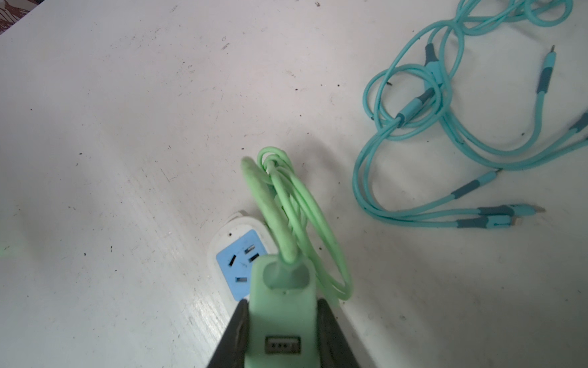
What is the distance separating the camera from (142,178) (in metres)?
0.215

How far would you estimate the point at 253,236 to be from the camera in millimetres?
161

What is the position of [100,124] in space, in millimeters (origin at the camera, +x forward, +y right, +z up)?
(237, -216, 61)

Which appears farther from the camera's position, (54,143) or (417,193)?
(54,143)

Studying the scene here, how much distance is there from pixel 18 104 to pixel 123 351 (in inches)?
12.26

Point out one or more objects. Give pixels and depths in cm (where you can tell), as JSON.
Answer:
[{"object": "pale green charger block", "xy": [283, 318], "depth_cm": 8.0}, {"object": "looped green cable", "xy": [292, 210]}, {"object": "white power strip", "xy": [234, 262], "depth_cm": 15.8}]

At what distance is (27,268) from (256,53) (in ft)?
0.992

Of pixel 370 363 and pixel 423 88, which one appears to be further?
pixel 423 88

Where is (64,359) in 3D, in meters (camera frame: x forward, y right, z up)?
(0.180, -0.194, -0.138)

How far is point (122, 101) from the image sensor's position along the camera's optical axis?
24.2 cm

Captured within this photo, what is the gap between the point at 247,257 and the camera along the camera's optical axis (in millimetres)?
158

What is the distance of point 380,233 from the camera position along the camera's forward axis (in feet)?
0.589

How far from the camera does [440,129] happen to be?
0.195 metres

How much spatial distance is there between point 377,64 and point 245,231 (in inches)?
7.41

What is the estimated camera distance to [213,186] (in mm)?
205

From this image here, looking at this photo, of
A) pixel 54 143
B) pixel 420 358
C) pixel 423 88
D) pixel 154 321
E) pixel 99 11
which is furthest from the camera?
pixel 99 11

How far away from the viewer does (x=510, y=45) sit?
20.7cm

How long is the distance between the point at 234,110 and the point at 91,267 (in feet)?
0.629
